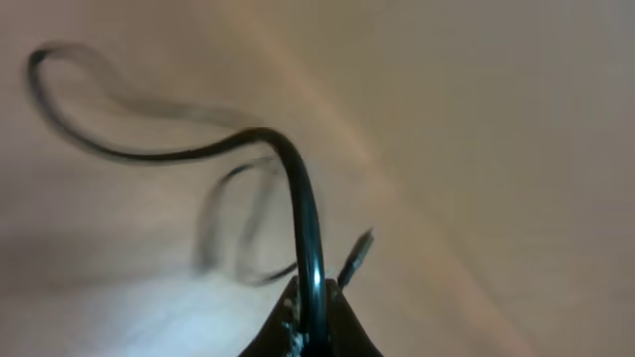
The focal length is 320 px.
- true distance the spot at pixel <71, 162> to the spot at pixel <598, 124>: 0.497 metres
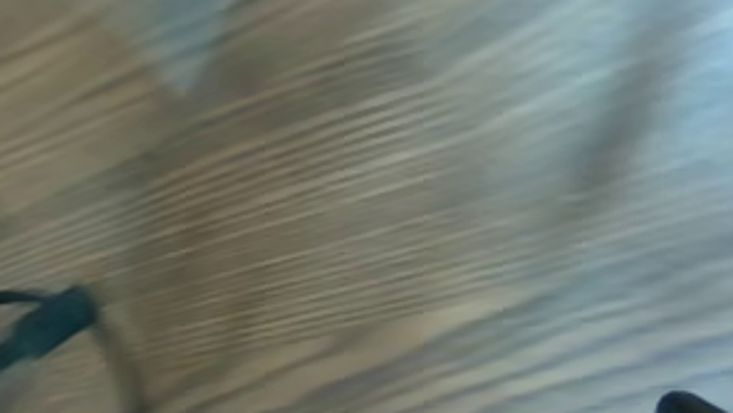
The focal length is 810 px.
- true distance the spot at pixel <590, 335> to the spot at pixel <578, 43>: 0.086 metres
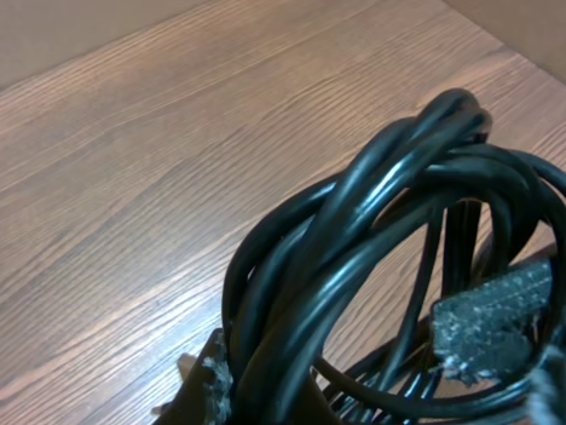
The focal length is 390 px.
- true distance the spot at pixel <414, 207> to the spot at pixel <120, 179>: 0.471 metres
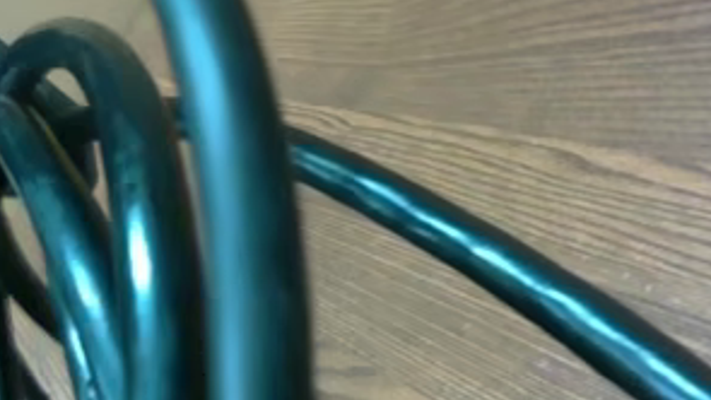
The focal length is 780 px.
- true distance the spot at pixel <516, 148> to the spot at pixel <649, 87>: 0.076 metres
